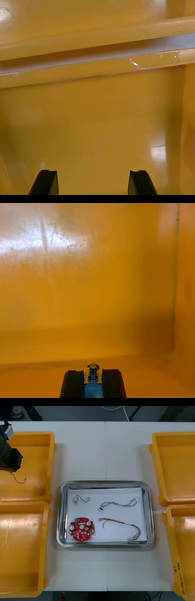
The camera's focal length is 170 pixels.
Pixel (x=13, y=380) appears at a camera distance of 22 centimetres.
Pixel (x=139, y=396) appears at a camera distance of 18 centimetres.
Pixel (x=142, y=356) appears at a camera distance of 24 centimetres.
Pixel (x=25, y=218) appears at a camera distance of 19 centimetres.
Pixel (x=95, y=224) appears at a camera distance of 19 centimetres.
Pixel (x=155, y=283) appears at a camera distance of 21 centimetres.
Pixel (x=45, y=359) lies at roughly 24 centimetres from the camera.
From pixel (x=25, y=218) to pixel (x=155, y=283) it is 17 centimetres.
